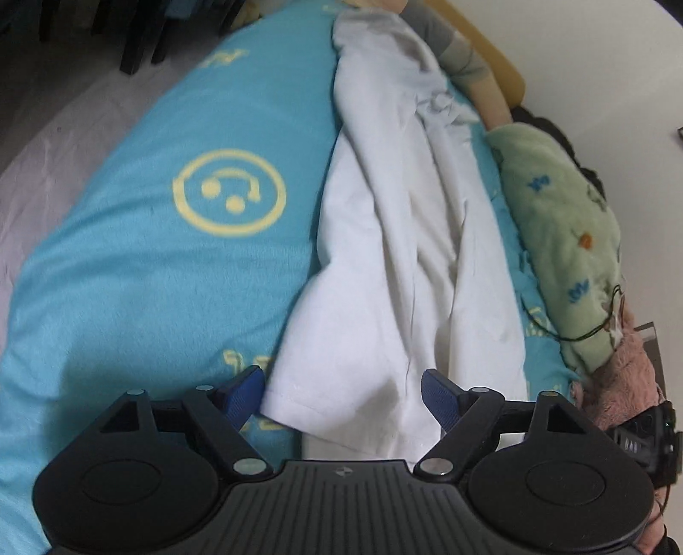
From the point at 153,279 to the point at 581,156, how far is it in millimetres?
1590

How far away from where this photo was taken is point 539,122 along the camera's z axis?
0.94m

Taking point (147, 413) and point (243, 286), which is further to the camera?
point (243, 286)

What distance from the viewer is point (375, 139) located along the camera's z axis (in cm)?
26.7

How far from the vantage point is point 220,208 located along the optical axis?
0.601ft

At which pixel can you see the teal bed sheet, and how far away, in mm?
(150, 278), 146 mm

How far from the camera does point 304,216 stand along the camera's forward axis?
0.719 feet

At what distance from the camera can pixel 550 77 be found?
2.954 feet

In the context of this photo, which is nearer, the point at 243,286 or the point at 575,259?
the point at 243,286

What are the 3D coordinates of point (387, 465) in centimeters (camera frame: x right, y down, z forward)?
(0.9, 3.6, 6.1)

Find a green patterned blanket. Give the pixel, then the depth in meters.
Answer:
(559,239), 0.515 meters

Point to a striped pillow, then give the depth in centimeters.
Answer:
(465,64), 67.1 centimeters

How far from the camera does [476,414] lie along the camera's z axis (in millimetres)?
82

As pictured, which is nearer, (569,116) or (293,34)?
(293,34)

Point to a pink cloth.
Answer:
[628, 384]

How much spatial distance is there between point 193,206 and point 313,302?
3.69 inches

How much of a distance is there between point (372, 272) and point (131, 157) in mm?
186

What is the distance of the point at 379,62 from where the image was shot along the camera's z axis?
1.201 ft

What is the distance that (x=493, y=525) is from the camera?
0.132 feet

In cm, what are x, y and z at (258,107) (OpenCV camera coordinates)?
(-7.3, -15.8, 23.2)
